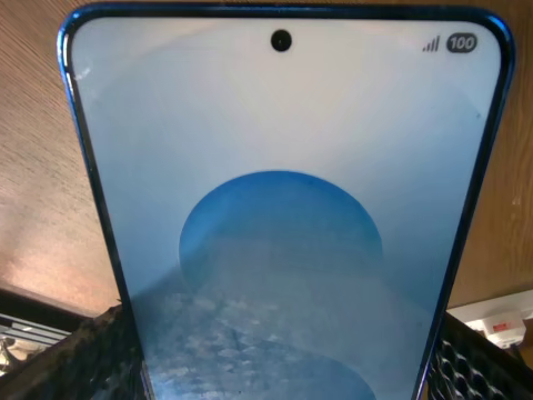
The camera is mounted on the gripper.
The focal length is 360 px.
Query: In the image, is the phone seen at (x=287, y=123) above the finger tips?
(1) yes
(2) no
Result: (1) yes
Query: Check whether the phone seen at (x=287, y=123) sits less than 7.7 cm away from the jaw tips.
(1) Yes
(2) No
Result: (1) Yes
